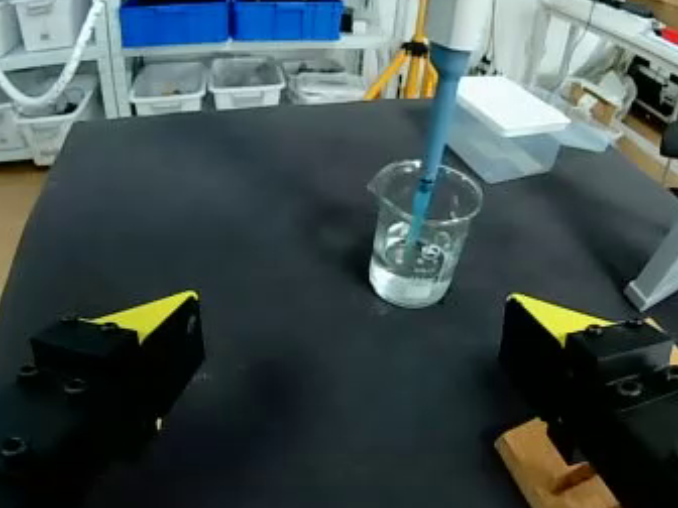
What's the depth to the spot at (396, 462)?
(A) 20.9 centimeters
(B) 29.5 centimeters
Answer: A
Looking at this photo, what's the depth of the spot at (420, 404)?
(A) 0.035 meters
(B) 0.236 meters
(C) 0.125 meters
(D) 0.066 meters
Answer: B
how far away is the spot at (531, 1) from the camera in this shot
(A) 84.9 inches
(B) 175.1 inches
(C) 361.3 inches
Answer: A
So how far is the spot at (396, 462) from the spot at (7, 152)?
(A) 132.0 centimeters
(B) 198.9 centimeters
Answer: B
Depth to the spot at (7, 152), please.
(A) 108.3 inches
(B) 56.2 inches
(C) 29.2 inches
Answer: B
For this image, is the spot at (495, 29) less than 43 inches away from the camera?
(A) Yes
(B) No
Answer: B
